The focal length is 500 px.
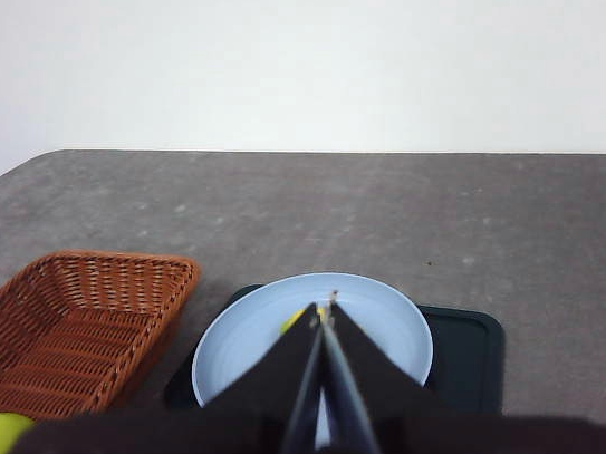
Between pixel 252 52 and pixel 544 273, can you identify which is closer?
pixel 544 273

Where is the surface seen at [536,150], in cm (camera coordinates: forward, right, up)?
(71.1, 33.5, 11.1)

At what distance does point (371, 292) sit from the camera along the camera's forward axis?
471mm

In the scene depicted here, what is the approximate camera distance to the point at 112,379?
376 mm

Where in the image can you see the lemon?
[291,320]

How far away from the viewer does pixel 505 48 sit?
65.4 cm

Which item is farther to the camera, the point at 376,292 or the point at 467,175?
the point at 467,175

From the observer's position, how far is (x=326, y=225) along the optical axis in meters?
0.626

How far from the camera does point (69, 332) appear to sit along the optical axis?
1.674 ft

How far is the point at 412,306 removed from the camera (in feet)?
1.430

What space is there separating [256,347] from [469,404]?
18.5 centimetres

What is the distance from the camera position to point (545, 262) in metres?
0.507

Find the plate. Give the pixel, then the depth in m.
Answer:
[236, 349], 0.448 m

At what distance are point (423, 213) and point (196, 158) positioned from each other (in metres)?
0.425

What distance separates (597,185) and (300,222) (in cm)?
37.4

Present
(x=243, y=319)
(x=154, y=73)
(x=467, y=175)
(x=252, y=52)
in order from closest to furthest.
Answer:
(x=243, y=319), (x=467, y=175), (x=252, y=52), (x=154, y=73)

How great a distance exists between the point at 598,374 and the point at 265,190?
1.572 feet

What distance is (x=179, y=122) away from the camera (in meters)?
0.879

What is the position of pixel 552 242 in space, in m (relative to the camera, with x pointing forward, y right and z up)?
(0.534, 0.269, -0.017)
